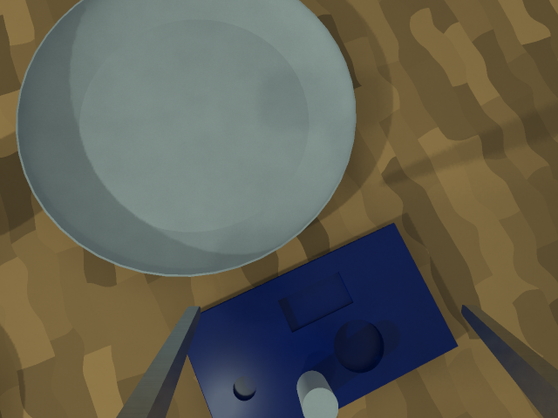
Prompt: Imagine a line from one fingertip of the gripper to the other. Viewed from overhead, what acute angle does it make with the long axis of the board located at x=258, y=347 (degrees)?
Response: 24°

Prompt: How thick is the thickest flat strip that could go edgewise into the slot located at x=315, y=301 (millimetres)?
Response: 20 millimetres

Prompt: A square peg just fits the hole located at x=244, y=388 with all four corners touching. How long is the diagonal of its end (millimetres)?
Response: 13 millimetres

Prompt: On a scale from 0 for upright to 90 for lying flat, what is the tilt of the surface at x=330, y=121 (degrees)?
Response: 67°

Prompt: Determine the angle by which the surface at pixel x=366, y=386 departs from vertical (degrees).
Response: 90°

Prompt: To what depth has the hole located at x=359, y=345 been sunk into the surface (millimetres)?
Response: 6 millimetres

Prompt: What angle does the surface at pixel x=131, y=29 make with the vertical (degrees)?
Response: 74°

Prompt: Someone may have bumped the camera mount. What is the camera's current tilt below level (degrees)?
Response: 79°

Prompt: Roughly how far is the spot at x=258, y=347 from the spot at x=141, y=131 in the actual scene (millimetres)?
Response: 157 millimetres

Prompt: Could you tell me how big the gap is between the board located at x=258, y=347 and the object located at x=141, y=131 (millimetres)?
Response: 17 millimetres

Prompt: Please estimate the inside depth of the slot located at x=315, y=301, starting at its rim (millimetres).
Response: 3 millimetres

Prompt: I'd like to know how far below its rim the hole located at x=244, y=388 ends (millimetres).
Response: 4 millimetres

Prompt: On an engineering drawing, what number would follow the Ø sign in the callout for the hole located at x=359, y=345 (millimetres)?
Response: 30 millimetres

